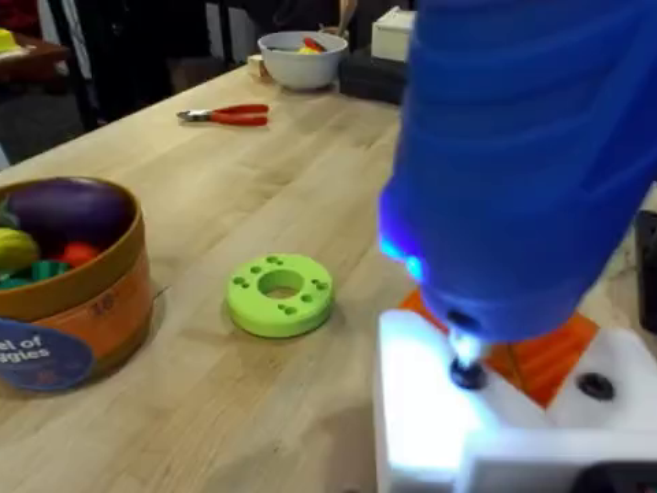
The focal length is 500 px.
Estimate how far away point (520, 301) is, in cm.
11.2
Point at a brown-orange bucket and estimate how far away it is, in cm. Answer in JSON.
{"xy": [17, 329], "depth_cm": 29.0}
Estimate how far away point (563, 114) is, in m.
0.089
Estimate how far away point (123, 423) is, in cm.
32.0
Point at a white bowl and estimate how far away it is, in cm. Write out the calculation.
Pixel: (303, 58)
Edge pixels: (263, 60), (340, 60)
Apparent size = 340 - 263 = 77 px
Actual size ≈ 12.6 cm
Distance from the camera = focal length × actual size / apparent size = 500 × 12.6 / 77 = 81.8 cm
